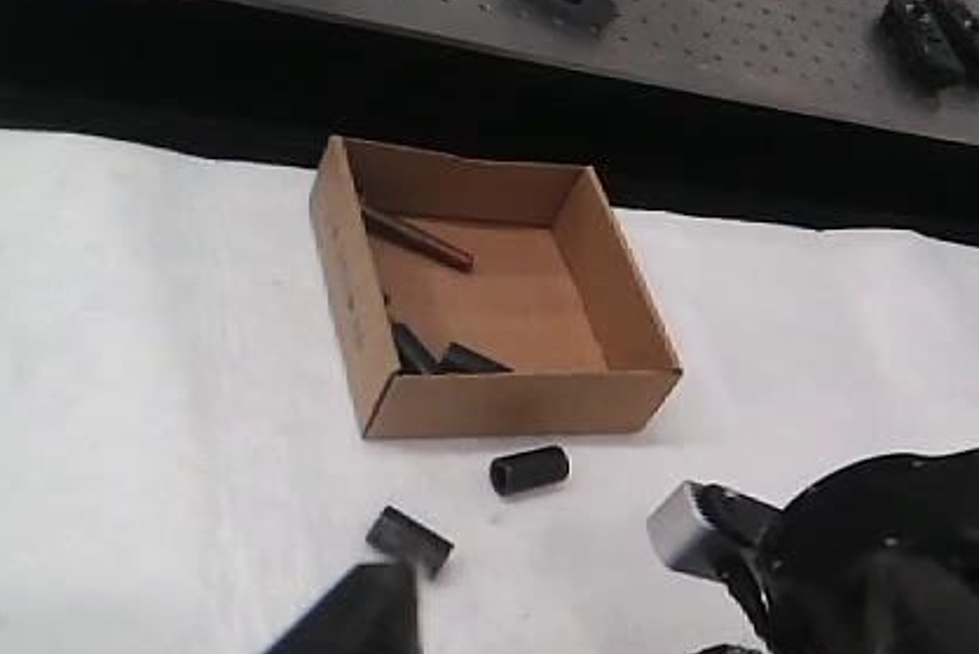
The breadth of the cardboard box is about 15.7 cm.
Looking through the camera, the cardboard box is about 63.0 cm away.
